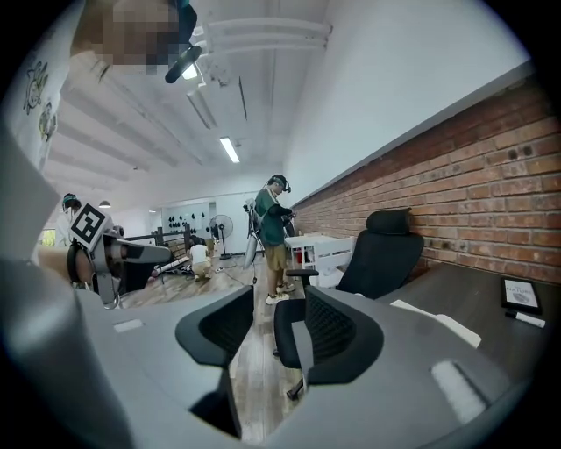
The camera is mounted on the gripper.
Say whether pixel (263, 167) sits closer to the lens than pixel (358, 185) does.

no

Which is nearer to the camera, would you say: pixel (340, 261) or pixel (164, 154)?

pixel (340, 261)

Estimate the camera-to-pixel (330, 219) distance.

approximately 1.77 metres

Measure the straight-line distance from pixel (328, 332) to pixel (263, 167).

approximately 4.76 metres

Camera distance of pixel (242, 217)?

approximately 4.29 metres

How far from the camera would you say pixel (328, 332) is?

approximately 0.06 metres

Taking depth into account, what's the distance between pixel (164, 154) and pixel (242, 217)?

approximately 3.18 metres

